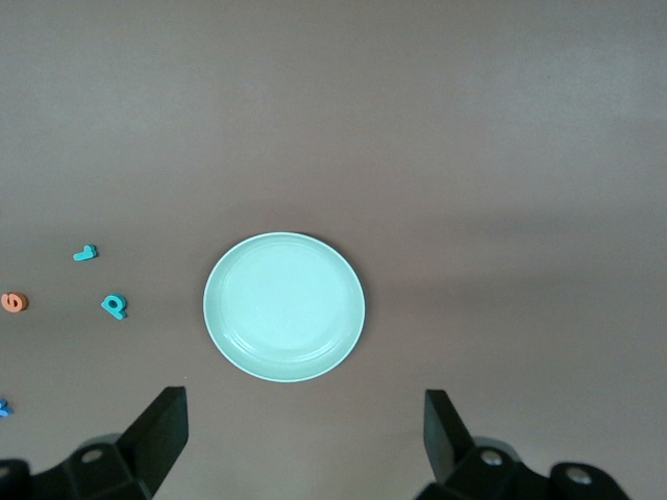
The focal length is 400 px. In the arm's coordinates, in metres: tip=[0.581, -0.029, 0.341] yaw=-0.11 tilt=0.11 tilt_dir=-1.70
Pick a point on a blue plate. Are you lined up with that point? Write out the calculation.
Blue plate: pixel (286, 307)
Going straight down, the gripper lands at: (325, 237)
Offset right in the image ≈ -0.051 m
Offset up in the image ≈ -0.090 m
Image right, in the arm's axes = (cos(yaw), sin(yaw)) = (cos(-0.11), sin(-0.11)) = (0.994, -0.110)
Image up, in the arm's axes = (-sin(yaw), cos(yaw)) = (0.110, 0.994)
Move = offset right × image right + offset up × image up = -0.051 × (0.994, -0.110) + (-0.090) × (0.110, 0.994) = (-0.061, -0.084) m
New position = tip + move = (0.581, -0.029) + (-0.061, -0.084) = (0.520, -0.113) m
Distance to move = √((-0.061)² + (-0.084)²) = 0.104 m
Lined up (within 0.02 m)? 0.104 ≥ 0.02, so no
